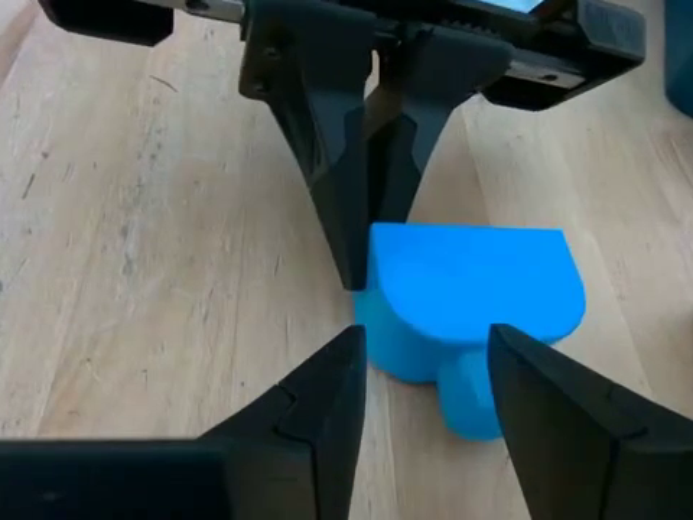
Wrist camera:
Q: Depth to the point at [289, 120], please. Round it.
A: roughly 15 centimeters
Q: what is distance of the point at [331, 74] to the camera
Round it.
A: roughly 13 centimeters
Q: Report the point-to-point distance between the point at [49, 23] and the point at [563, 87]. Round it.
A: roughly 22 centimeters
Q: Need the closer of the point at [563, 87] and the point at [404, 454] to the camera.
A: the point at [404, 454]
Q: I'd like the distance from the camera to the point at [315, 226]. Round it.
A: roughly 17 centimeters
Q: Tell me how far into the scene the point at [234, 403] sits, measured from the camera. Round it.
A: roughly 13 centimeters
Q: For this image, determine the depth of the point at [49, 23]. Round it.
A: roughly 21 centimeters
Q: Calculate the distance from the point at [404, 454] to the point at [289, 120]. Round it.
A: roughly 11 centimeters
